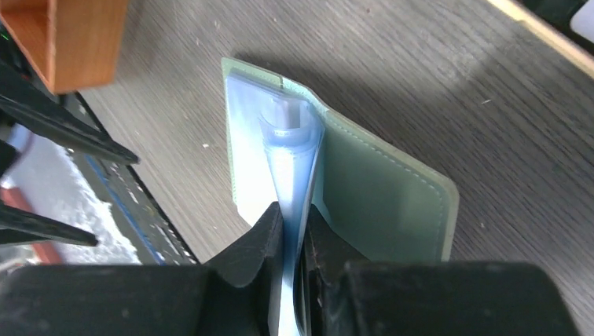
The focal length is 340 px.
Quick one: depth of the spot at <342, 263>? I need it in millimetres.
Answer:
81 millimetres
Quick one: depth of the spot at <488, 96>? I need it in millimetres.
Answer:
127 millimetres
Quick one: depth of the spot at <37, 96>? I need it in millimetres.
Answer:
170 millimetres
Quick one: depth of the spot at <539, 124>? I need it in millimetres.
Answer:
120 millimetres
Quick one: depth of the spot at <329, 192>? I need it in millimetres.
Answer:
176 millimetres
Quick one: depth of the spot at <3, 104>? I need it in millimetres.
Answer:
166 millimetres
